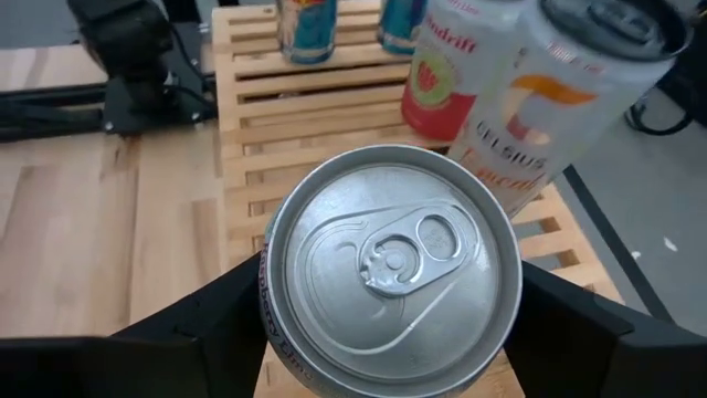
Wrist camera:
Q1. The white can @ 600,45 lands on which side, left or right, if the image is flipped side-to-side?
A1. left

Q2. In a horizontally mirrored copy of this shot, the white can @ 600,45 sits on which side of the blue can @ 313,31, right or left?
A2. left

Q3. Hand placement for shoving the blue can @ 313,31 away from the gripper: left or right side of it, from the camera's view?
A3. right

